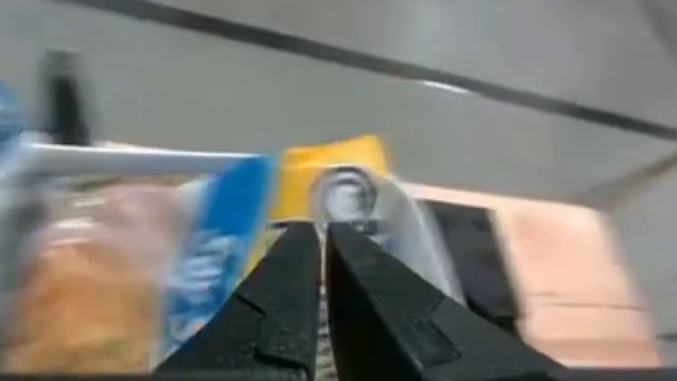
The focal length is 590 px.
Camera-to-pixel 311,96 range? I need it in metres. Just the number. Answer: 1.60
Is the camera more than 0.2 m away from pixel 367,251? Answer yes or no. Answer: No.
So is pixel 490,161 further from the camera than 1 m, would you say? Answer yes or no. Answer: Yes.
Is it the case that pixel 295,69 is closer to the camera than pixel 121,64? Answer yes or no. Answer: No.
